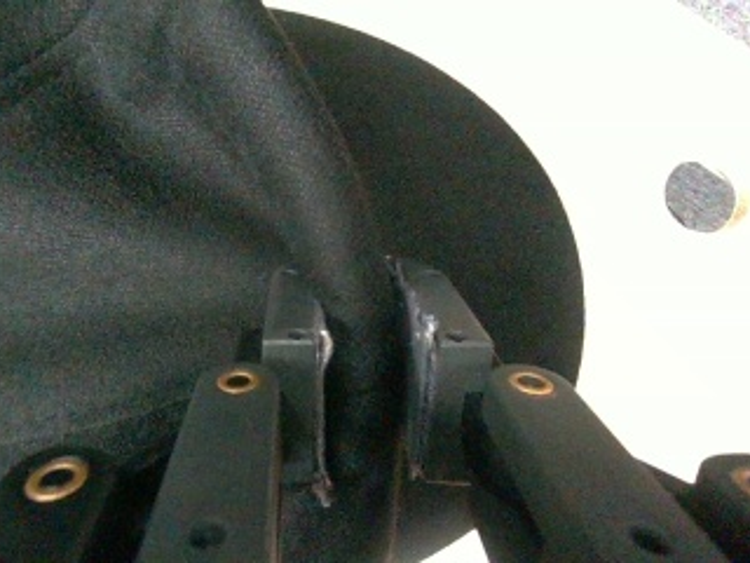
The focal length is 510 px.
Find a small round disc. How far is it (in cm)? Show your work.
Location: (699, 198)
Endpoints: (675, 171), (728, 224)
Size in the image = sqrt((728 - 675)^2 + (224 - 171)^2) = 75 px
Physical size ≈ 4.5 cm
Distance from the camera = focal length * physical size / size in the image = 510 * 4.5 / 75 = 30.6 cm
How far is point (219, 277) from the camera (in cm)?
13.6
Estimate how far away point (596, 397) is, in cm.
31.9
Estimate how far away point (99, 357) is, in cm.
13.7
